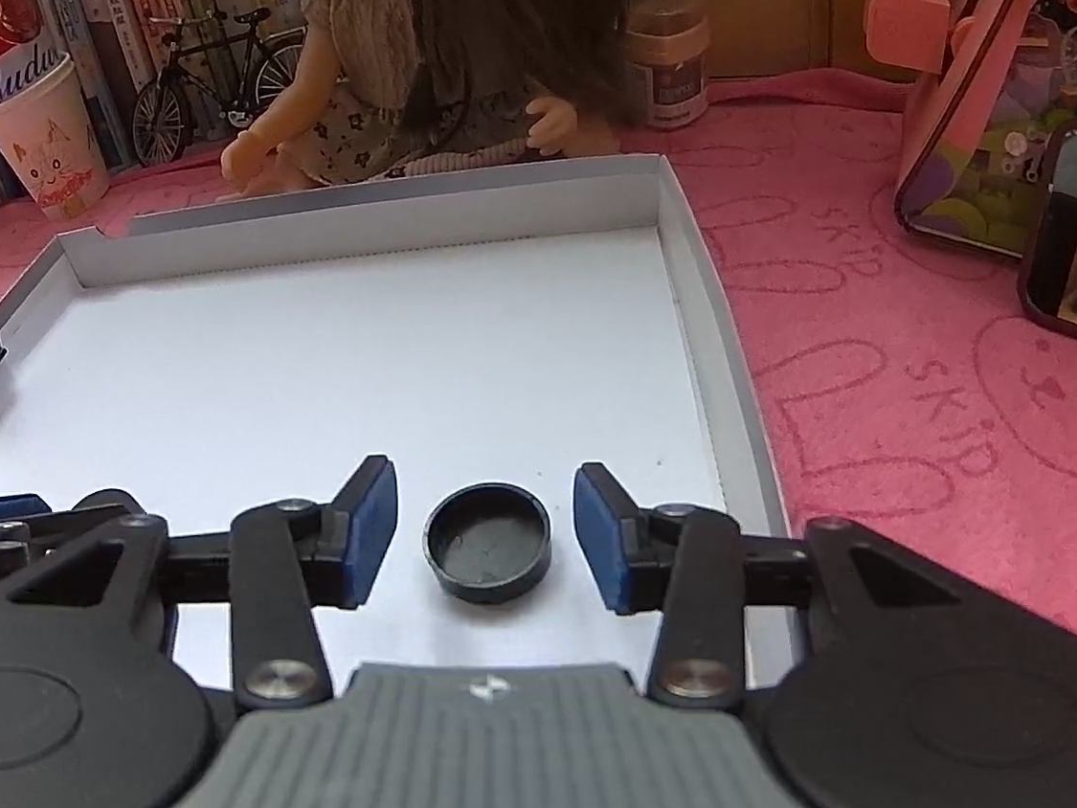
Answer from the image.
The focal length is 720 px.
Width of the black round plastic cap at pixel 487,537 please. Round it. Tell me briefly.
Around 3 cm across.
